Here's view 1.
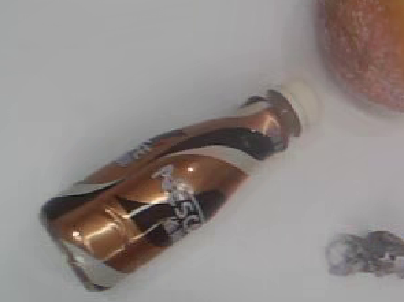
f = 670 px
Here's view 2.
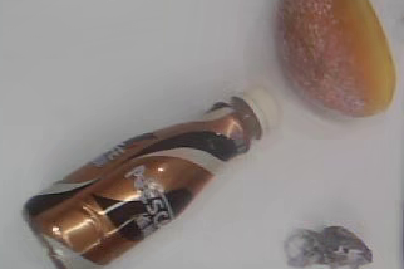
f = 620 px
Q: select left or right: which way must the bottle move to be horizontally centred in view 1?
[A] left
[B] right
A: [B]
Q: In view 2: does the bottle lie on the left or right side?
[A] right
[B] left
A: [B]
